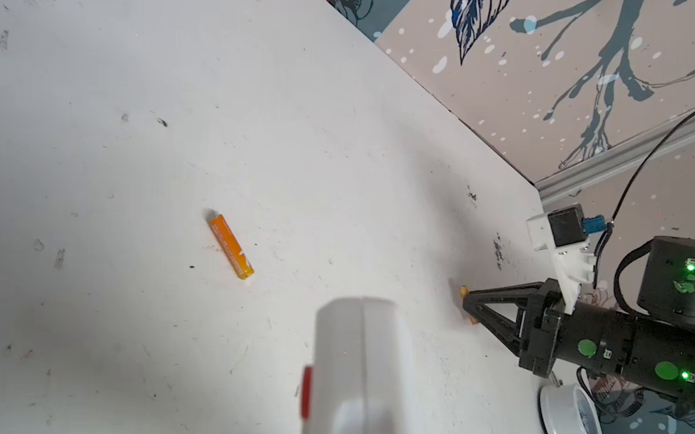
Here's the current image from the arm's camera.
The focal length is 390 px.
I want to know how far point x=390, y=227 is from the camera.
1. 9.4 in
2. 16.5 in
2.
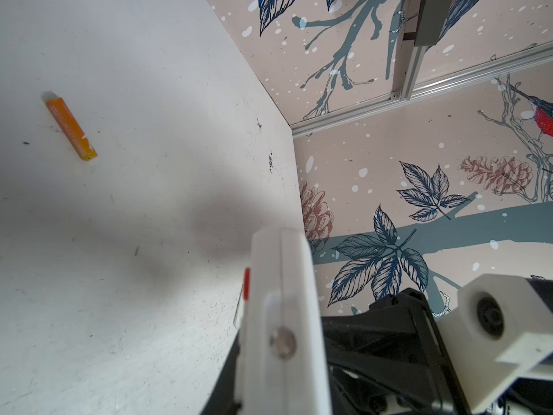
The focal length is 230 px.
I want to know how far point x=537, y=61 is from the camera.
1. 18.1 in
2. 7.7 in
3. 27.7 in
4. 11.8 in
3.
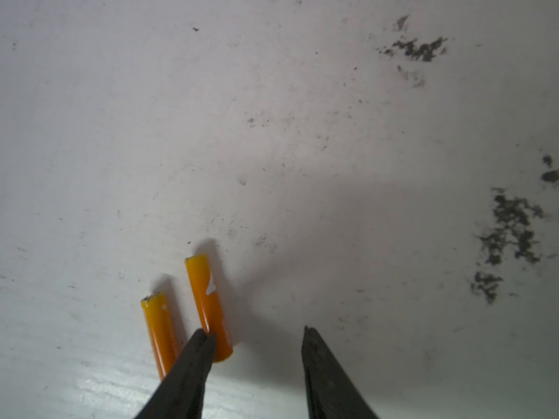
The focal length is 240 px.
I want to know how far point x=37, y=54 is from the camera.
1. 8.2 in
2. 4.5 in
2.
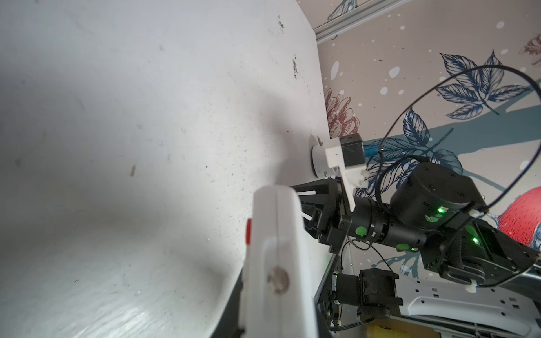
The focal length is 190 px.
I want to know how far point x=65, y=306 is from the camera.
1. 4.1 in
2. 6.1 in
1.
